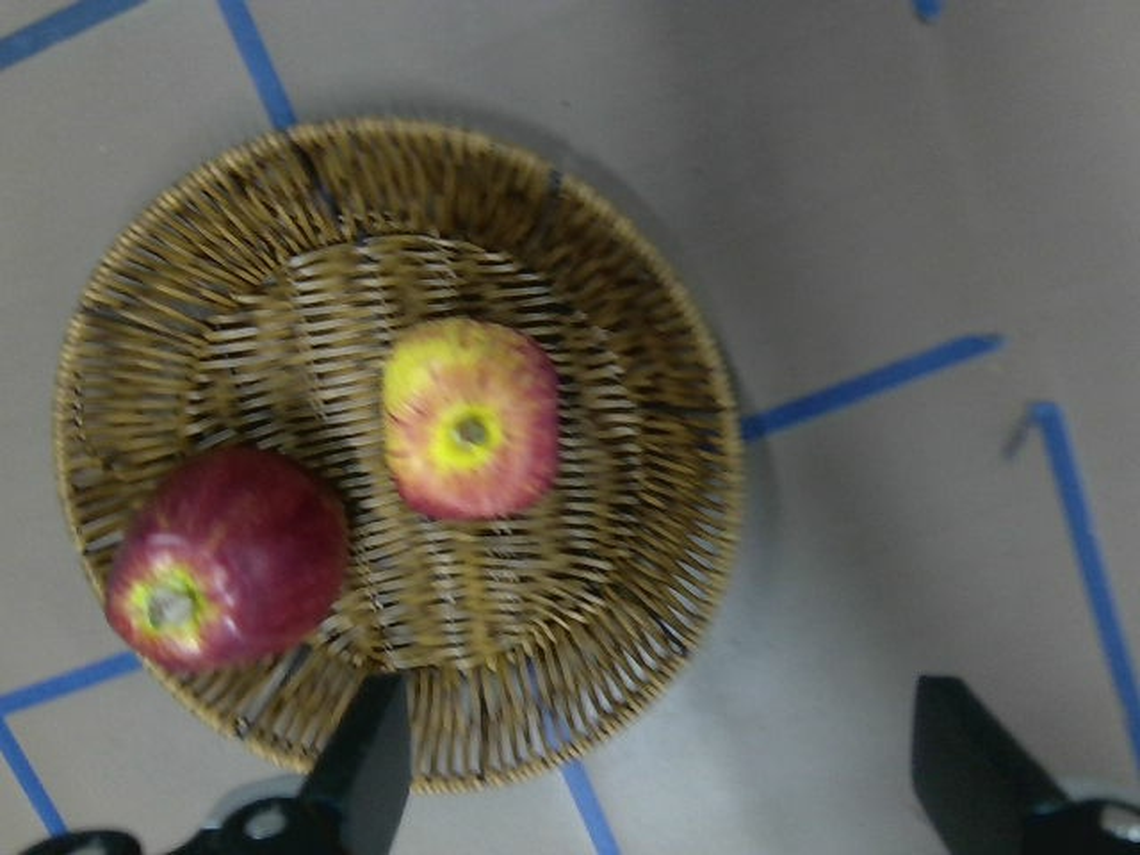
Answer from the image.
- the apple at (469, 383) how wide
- 5.6 centimetres
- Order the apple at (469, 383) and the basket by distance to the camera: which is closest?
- The apple
